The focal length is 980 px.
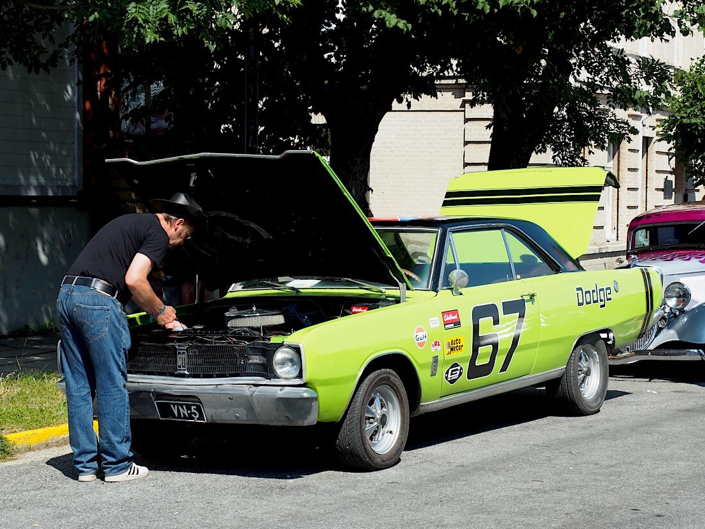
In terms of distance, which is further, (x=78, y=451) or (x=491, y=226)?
(x=491, y=226)

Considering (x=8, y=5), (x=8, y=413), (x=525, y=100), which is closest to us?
(x=8, y=413)

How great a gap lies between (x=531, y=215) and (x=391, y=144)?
1169 centimetres

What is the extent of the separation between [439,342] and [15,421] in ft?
10.7

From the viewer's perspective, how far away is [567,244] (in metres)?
8.95

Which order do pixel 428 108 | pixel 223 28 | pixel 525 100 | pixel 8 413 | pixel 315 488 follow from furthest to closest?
pixel 428 108, pixel 525 100, pixel 223 28, pixel 8 413, pixel 315 488

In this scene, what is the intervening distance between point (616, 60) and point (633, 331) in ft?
22.6

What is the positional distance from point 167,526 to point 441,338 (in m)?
2.33

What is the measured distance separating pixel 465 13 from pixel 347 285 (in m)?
4.63

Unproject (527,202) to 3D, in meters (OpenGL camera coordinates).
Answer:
(1.63, 0.57, -9.17)

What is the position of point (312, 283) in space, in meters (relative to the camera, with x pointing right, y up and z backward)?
(-0.30, -0.14, -7.34)

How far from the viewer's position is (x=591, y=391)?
27.3 feet

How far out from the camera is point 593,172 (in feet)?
28.9

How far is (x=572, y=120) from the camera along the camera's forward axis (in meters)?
16.1

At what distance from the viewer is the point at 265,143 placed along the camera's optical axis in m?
12.6

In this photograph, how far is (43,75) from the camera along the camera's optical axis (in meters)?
14.0

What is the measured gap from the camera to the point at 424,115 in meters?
20.4

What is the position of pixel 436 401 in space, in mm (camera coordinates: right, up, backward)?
(573, -929, -6691)

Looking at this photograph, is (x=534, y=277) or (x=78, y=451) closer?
(x=78, y=451)

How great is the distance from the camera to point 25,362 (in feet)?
35.3

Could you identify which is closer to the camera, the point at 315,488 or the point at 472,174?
the point at 315,488

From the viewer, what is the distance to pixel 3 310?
1334cm

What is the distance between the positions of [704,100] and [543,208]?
34.4ft
